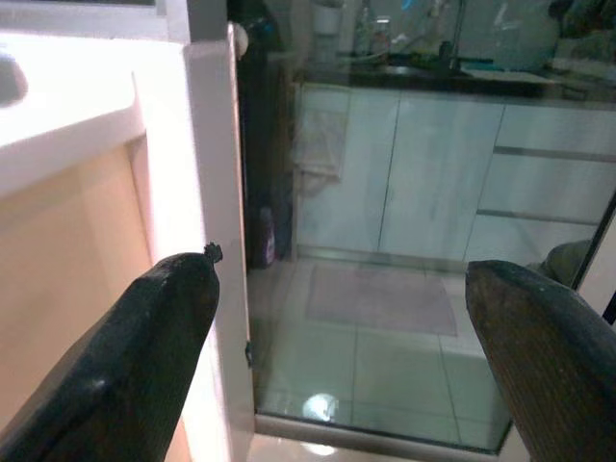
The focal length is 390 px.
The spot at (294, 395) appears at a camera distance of 96 cm.
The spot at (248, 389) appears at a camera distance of 86 cm.
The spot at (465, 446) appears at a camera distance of 94 cm.
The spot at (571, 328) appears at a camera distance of 7 cm.
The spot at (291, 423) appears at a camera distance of 93 cm.
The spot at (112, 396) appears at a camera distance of 6 cm.
